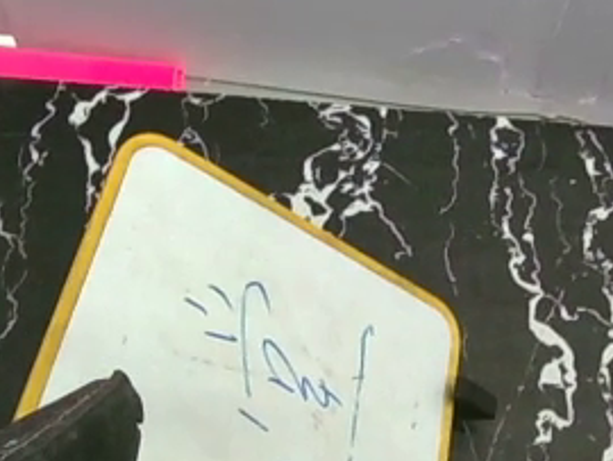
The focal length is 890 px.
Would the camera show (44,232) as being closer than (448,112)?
Yes

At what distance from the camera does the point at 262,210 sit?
0.44 metres

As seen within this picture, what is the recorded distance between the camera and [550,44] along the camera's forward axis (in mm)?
591

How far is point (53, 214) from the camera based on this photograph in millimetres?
560

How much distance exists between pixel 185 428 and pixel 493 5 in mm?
347

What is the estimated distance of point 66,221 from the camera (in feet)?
1.83

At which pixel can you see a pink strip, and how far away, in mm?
(62, 64), 629 mm

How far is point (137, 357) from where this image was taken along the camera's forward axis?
1.222 feet

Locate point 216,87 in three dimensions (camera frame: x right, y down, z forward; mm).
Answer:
(-60, -96, 625)

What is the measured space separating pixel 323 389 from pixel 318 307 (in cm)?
4.1

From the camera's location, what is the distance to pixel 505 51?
1.970 feet

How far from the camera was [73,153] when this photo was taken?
587 millimetres

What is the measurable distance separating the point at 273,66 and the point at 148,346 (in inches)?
11.79

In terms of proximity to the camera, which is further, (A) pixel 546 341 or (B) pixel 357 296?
(A) pixel 546 341

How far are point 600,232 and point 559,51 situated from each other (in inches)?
5.00

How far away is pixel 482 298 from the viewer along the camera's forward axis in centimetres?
53.8

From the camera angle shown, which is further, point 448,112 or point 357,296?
point 448,112

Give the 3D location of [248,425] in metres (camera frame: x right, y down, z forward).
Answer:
(-0.025, 0.086, 0.390)
